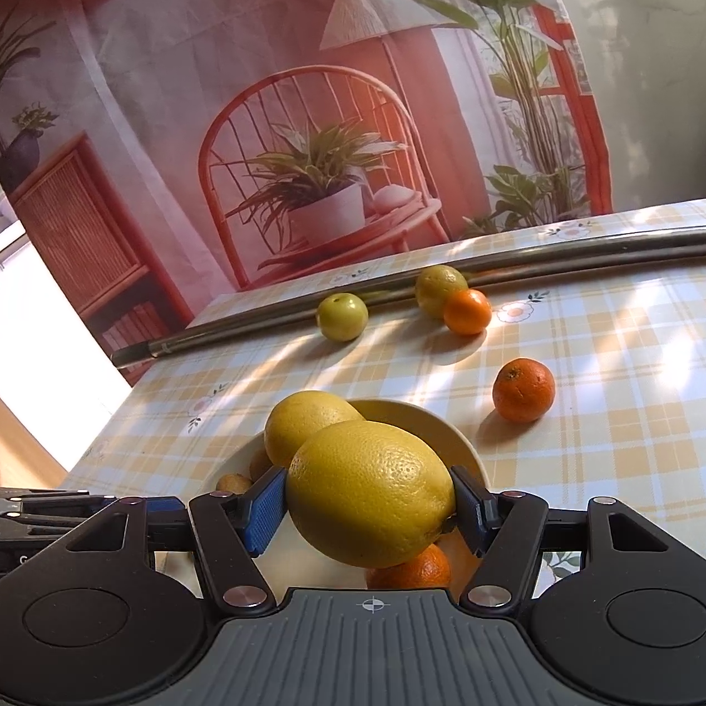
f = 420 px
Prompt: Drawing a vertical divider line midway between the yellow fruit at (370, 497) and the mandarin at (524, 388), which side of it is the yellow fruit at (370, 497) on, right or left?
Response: left

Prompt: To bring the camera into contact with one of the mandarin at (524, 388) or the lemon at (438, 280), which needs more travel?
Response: the lemon

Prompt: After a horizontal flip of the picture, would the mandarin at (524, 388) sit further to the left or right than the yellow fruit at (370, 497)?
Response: left

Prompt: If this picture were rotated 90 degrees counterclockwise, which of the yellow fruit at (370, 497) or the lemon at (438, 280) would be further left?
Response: the lemon

